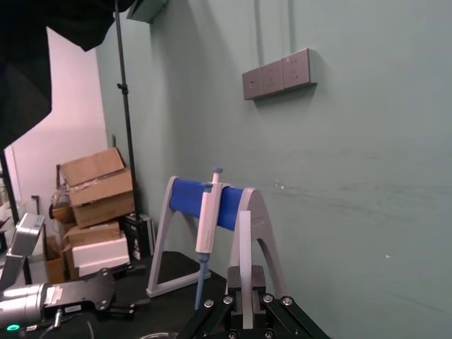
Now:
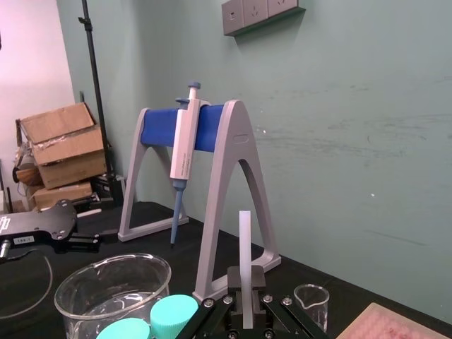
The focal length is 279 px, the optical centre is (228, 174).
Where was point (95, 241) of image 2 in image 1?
[131, 311]
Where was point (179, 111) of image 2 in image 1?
[204, 194]
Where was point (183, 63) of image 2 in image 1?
[207, 119]
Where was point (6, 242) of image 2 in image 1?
[59, 311]
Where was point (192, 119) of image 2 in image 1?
[215, 200]
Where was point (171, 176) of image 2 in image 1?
[197, 250]
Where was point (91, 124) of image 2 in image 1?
[121, 167]
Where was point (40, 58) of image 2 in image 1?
[79, 105]
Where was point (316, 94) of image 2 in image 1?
[329, 157]
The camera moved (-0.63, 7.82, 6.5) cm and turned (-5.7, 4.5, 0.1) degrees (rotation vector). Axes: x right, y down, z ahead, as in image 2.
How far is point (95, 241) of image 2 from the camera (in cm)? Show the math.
Match in image 1: (131, 311)
Lens distortion: small
Without the rotation = (131, 311) rotated by (5.7, -4.5, -0.1) degrees = (111, 282)
Shift in y = 282 - 241 = 41 px
Pixels from centre = 282 - 174 = 108 px
Depth = (focal length · move down - pixels from centre · move ahead) / shift = (279 · 7.82 - 108 · 6.5) / 41 = (2181.78 - 702) / 41 = 1479.78 / 41 = 36.1 cm
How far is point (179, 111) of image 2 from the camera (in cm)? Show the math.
Match in image 1: (204, 194)
Lens distortion: small
Without the rotation = (204, 194) rotated by (5.7, -4.5, -0.1) degrees = (182, 166)
Shift in y = 166 - 111 = 55 px
Pixels from centre = 166 - 174 = -8 px
Depth = (focal length · move down - pixels from centre · move ahead) / shift = (279 · 7.82 - (-8) · 6.5) / 55 = (2181.78 - (-52)) / 55 = 2233.78 / 55 = 40.6 cm
